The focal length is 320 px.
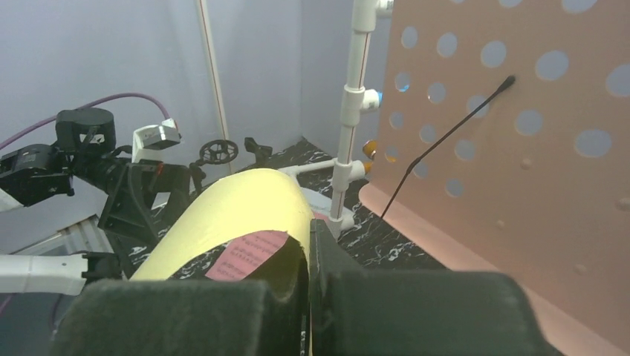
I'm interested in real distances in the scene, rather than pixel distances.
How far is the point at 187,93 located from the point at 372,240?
65.8 centimetres

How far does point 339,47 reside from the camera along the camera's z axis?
94.8cm

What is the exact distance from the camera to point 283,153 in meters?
1.18

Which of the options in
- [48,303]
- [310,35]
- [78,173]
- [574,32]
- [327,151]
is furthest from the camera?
[327,151]

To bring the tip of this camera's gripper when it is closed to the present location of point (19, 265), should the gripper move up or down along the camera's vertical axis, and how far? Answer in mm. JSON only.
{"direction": "down", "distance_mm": 125}

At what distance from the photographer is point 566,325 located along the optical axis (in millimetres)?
258

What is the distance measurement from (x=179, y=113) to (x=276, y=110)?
1.125 ft

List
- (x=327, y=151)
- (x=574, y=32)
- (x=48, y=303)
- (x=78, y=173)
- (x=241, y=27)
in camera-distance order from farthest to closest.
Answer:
(x=327, y=151), (x=241, y=27), (x=48, y=303), (x=78, y=173), (x=574, y=32)

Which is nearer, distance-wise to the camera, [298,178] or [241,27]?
[241,27]

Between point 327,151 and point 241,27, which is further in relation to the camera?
point 327,151

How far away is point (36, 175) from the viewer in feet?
1.49

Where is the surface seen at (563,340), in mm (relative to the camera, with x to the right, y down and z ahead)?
(198, 127, 254)

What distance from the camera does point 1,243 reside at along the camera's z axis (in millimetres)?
787

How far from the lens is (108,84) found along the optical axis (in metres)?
0.76

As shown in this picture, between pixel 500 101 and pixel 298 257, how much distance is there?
0.791 feet

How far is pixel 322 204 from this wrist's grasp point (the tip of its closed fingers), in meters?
0.78

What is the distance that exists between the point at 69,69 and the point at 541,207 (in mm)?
888

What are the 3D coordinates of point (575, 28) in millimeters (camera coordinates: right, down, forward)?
(168, -99, 206)

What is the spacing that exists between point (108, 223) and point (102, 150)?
11.6cm

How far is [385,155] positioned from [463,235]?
4.97 inches

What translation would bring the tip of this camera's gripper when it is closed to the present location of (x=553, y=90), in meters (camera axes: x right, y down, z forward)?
(0.170, -0.083, 0.076)

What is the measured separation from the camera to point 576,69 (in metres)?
0.21

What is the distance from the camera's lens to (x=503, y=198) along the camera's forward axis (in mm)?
279

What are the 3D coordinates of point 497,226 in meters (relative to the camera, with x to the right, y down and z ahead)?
(0.166, 0.041, 0.292)

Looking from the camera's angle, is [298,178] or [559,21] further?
[298,178]

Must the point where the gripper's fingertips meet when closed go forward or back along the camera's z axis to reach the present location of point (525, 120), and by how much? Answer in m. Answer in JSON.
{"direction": "forward", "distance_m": 0.096}

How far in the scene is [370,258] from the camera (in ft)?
2.74
